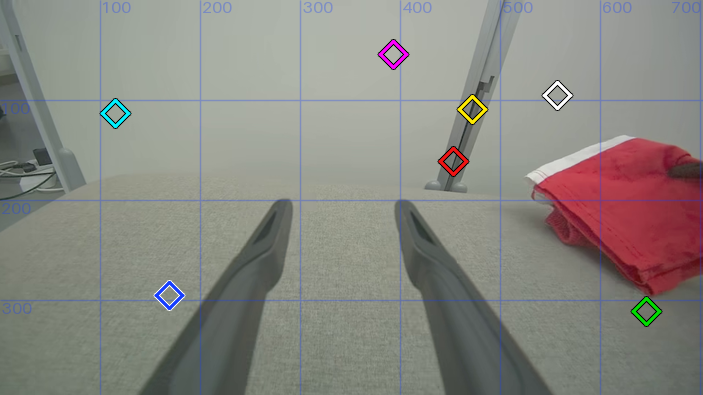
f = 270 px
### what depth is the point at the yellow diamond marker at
25.0 inches

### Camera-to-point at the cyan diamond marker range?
25.1 inches

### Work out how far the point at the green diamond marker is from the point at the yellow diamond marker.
20.1 inches

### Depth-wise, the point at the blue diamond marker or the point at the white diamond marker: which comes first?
the point at the blue diamond marker

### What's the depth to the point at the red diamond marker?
27.2 inches

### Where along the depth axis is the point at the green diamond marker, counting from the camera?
8.6 inches

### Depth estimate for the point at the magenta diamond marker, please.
22.2 inches

